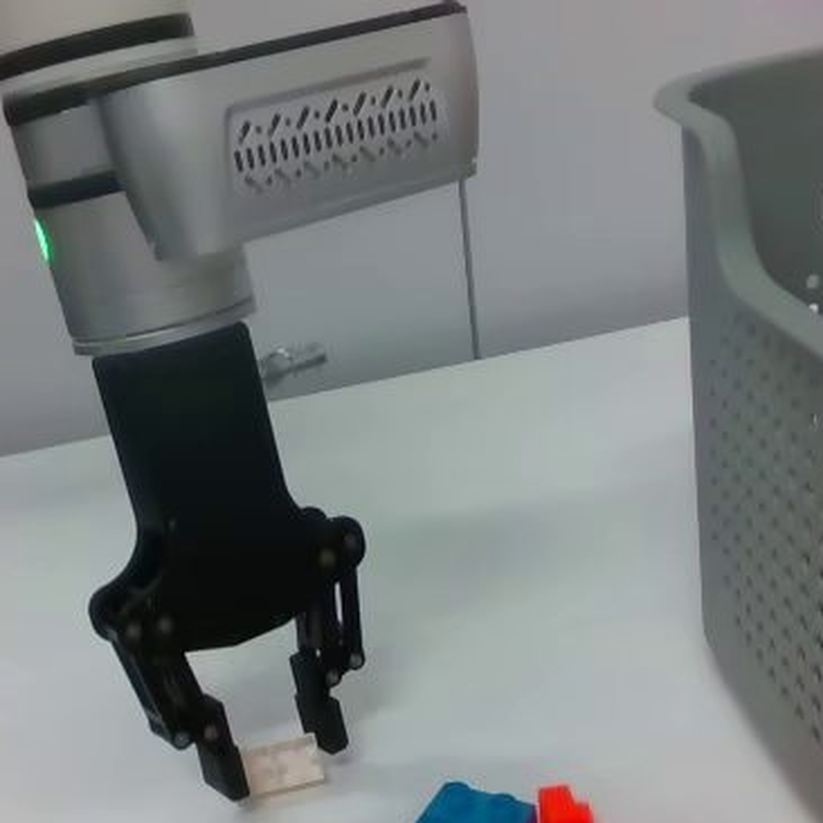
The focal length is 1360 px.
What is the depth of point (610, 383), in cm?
71.4
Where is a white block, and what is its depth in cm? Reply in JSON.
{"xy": [282, 767], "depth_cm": 46.3}
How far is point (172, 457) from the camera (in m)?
0.378
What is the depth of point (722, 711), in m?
0.462
